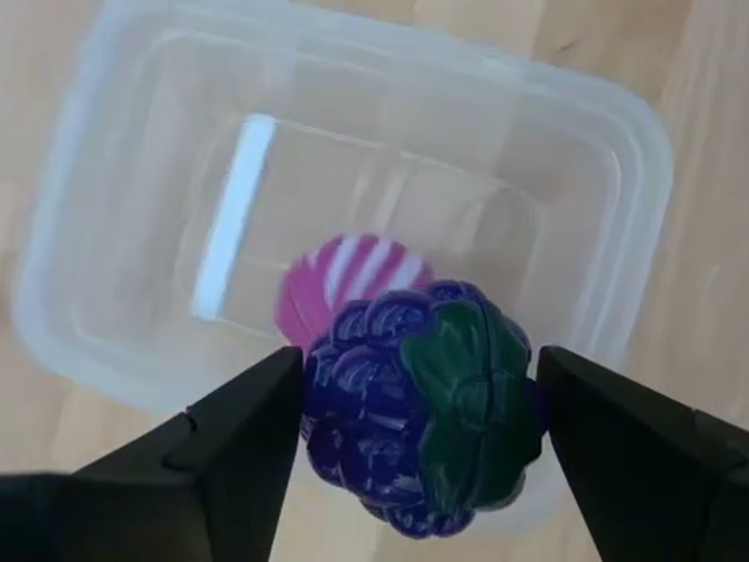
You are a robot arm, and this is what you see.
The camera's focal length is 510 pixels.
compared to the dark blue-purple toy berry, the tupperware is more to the left in this shot.
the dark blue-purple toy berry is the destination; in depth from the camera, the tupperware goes closer
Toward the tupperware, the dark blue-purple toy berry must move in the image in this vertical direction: up.
